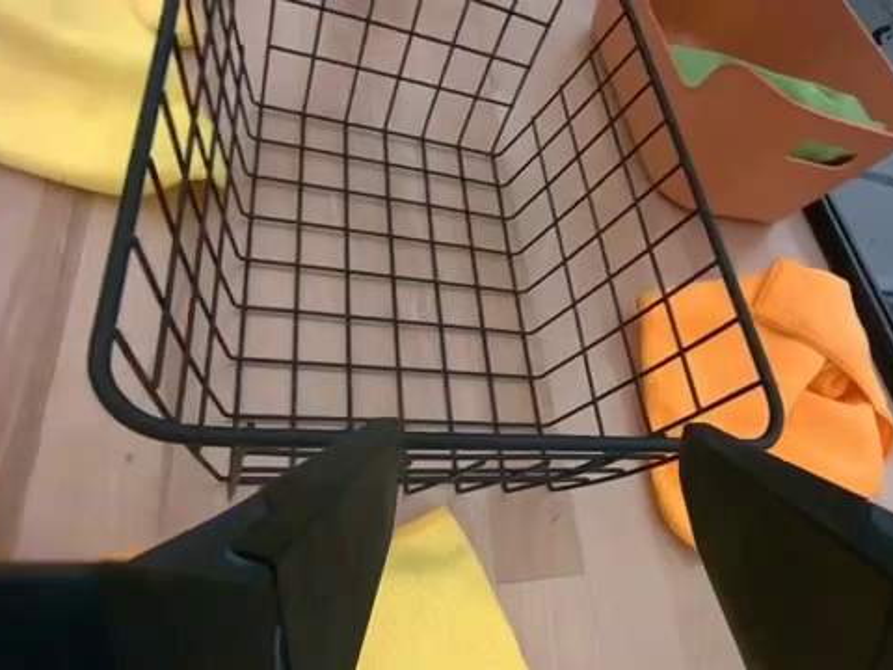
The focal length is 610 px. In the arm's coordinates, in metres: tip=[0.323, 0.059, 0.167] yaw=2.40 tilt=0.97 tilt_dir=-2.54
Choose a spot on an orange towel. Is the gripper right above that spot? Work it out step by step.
Orange towel: at (839, 425)
Going straight down, the gripper lands at: (379, 601)
Offset right in the image ≈ 0.262 m
Offset up in the image ≈ 0.108 m
Image right, in the arm's axes = (cos(yaw), sin(yaw)) = (cos(2.40), sin(2.40)) = (-0.737, 0.675)
Image up, in the arm's axes = (-sin(yaw), cos(yaw)) = (-0.675, -0.737)
Move = offset right × image right + offset up × image up = 0.262 × (-0.737, 0.675) + 0.108 × (-0.675, -0.737) = (-0.266, 0.097) m
Target = tip + move = (0.323, 0.059) + (-0.266, 0.097) = (0.057, 0.156) m
Distance to move = √((-0.266)² + 0.097²) = 0.283 m
Lined up (within 0.02 m)? 0.283 ≥ 0.02, so no
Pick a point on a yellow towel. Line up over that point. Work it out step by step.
Yellow towel: at (15, 71)
Going straight down, the gripper lands at: (379, 601)
Offset right in the image ≈ -0.198 m
Offset up in the image ≈ 0.210 m
Image right, in the arm's axes = (cos(yaw), sin(yaw)) = (cos(2.40), sin(2.40)) = (-0.737, 0.675)
Image up, in the arm's axes = (-sin(yaw), cos(yaw)) = (-0.675, -0.737)
Move = offset right × image right + offset up × image up = -0.198 × (-0.737, 0.675) + 0.210 × (-0.675, -0.737) = (0.004, -0.288) m
Target = tip + move = (0.323, 0.059) + (0.004, -0.288) = (0.327, -0.229) m
Distance to move = √(0.004² + (-0.288)²) = 0.288 m
Lined up already (within 0.02 m)? 0.288 ≥ 0.02, so no
